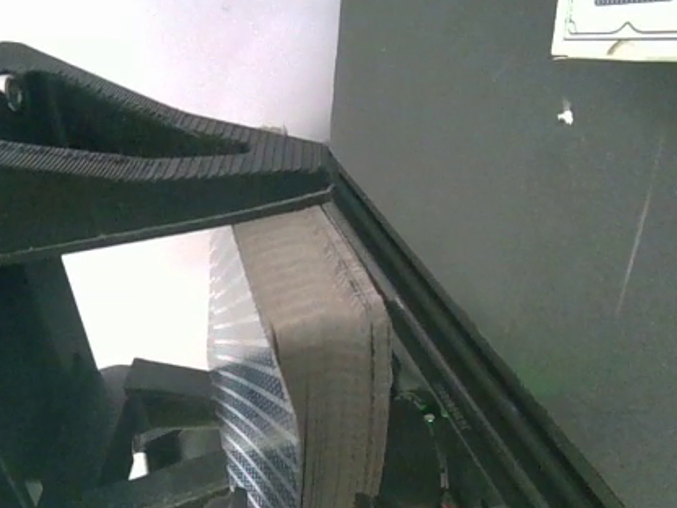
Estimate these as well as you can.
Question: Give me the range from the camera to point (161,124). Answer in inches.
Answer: Around 4.9 inches.

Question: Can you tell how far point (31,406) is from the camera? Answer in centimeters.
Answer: Estimated at 14.1 centimeters.

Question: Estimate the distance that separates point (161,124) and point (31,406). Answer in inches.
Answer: Straight line: 2.9 inches.

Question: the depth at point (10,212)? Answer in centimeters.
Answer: 9.6 centimeters, roughly.

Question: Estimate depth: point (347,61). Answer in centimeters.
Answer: Close to 44.3 centimeters.

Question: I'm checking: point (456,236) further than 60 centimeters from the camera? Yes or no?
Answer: no

